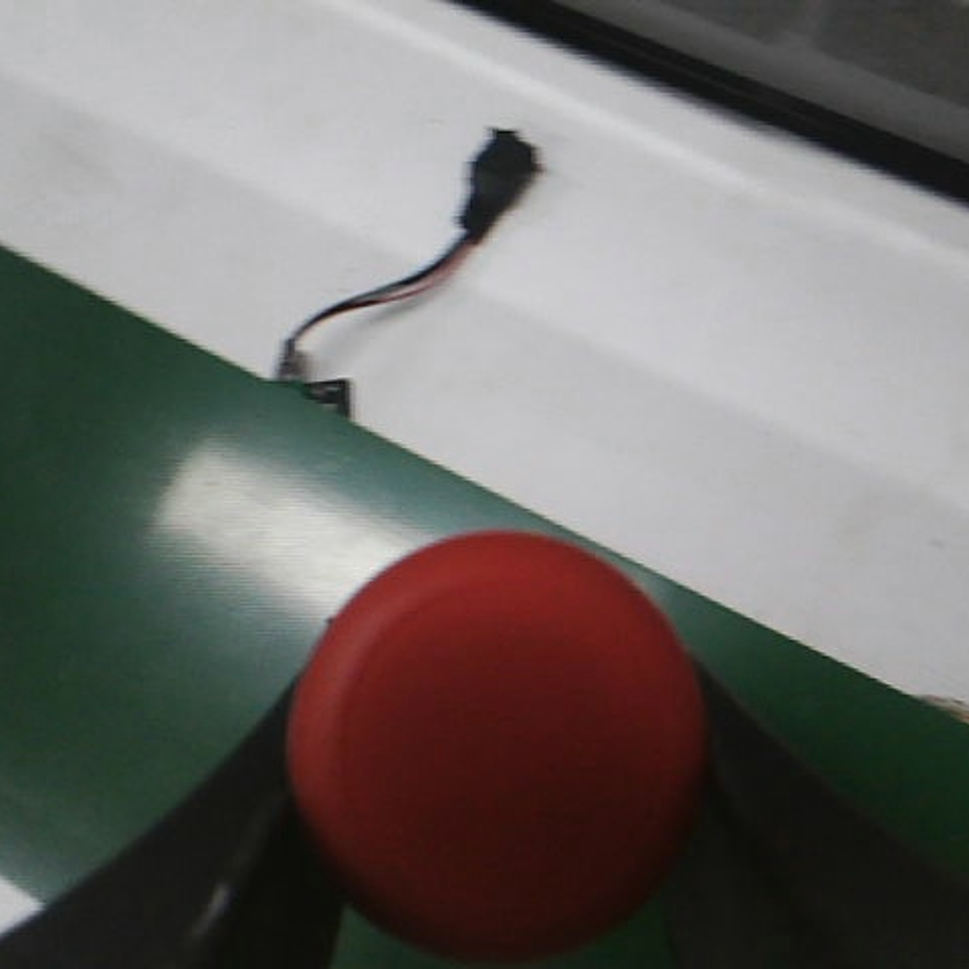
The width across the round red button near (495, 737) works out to 0.036 m.
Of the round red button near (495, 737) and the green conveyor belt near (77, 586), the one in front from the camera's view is the round red button.
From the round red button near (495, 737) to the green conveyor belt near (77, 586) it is 0.227 m.
